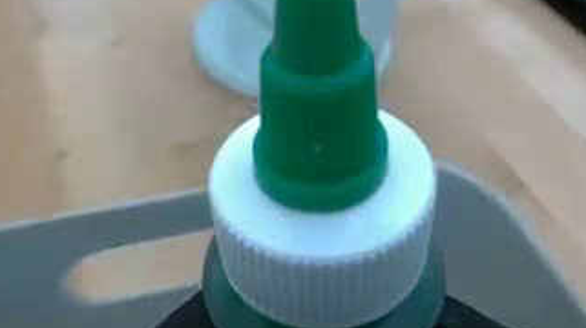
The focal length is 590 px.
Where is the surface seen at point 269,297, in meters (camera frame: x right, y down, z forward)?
(-0.003, 0.017, 0.073)

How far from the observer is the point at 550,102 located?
1.027 feet

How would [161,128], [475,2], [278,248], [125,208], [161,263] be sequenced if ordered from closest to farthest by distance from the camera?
[278,248] → [125,208] → [161,263] → [161,128] → [475,2]

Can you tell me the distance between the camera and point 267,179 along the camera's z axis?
0.238ft

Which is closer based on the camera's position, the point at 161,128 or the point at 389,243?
the point at 389,243

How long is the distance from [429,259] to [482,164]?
20.0 centimetres

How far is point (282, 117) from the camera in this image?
68 millimetres

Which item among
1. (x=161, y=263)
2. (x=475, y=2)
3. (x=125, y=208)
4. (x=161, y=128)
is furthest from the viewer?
(x=475, y=2)

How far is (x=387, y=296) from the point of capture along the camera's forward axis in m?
0.073

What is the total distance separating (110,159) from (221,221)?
190mm

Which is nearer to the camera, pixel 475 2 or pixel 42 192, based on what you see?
pixel 42 192

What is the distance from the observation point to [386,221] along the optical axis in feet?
0.231

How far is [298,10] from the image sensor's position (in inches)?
2.52

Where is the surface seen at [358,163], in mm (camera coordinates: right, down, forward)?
(8, 0, 70)

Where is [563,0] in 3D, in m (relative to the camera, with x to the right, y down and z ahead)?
(0.166, -0.100, 0.380)

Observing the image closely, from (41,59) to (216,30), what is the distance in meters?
0.090

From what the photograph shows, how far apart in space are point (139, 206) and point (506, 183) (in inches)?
7.43

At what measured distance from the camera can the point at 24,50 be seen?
0.978ft

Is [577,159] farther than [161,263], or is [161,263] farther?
[577,159]

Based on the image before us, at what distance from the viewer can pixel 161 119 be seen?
10.68 inches

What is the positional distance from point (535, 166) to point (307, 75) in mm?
236

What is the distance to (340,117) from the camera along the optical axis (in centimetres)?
6.7

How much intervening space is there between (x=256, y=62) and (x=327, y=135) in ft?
0.763
